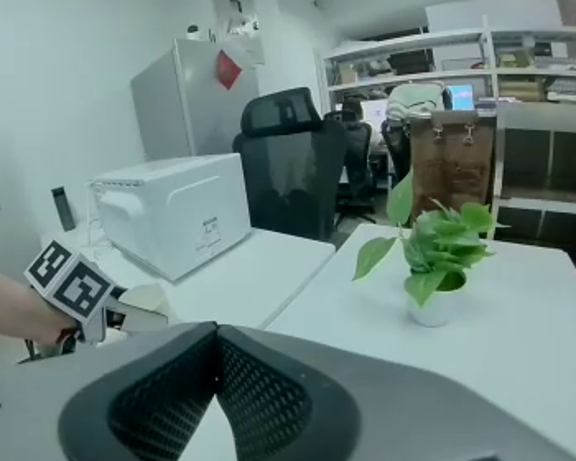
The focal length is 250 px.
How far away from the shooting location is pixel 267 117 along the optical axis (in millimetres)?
979

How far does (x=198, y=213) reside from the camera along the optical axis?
55.6 cm

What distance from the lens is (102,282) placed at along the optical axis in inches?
9.43

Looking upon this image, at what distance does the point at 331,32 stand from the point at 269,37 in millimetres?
2238

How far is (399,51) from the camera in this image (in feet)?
8.959

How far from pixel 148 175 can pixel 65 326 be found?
14.20 inches

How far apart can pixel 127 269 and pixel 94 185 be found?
0.303m

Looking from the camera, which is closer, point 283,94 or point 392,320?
point 392,320

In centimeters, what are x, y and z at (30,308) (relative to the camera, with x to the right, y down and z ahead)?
(-27.5, 9.9, 17.7)

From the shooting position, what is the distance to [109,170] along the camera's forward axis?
3.665ft

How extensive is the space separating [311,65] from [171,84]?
8.342ft

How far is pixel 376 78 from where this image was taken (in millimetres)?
2712

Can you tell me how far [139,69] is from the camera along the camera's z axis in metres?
1.117

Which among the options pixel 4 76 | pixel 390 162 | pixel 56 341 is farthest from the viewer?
pixel 390 162

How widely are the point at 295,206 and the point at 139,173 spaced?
65.4 centimetres

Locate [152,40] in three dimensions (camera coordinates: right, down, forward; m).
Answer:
(-0.793, -1.212, 1.133)

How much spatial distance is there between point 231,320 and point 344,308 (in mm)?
213

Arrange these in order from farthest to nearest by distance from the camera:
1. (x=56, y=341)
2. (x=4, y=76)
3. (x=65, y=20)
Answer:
(x=65, y=20) → (x=4, y=76) → (x=56, y=341)

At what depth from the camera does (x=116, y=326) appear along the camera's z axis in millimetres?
270

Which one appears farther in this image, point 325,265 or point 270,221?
point 270,221

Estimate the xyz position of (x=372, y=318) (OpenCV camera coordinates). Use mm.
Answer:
(155, 157, 449)

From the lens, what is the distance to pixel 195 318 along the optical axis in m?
0.448

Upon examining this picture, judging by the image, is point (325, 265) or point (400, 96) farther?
point (400, 96)
